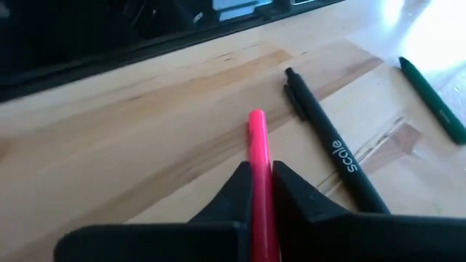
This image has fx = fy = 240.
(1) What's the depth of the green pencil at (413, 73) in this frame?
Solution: 7 inches
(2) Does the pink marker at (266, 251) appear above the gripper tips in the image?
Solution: no
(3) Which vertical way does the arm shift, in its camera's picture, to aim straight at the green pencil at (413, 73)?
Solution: up
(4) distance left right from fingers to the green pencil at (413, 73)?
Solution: right by 5 inches
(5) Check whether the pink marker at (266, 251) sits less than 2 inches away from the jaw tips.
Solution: yes
